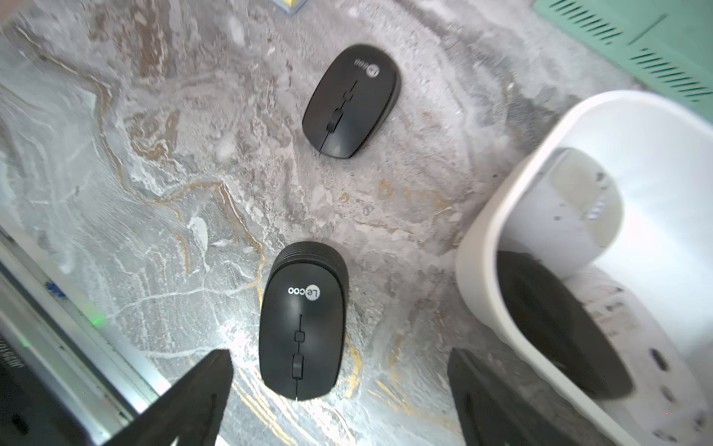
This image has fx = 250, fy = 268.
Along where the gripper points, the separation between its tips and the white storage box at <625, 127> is 12cm.
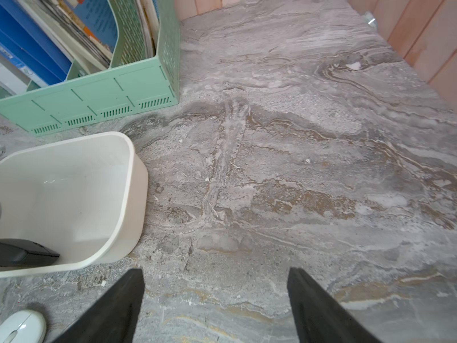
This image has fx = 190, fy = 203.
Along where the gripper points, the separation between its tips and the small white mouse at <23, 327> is 6cm.
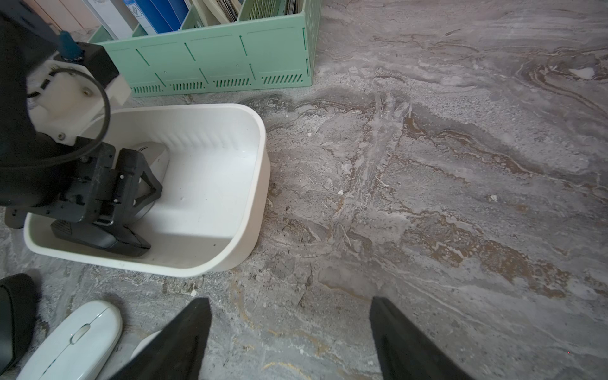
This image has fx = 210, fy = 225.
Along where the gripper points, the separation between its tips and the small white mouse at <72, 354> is 4cm.
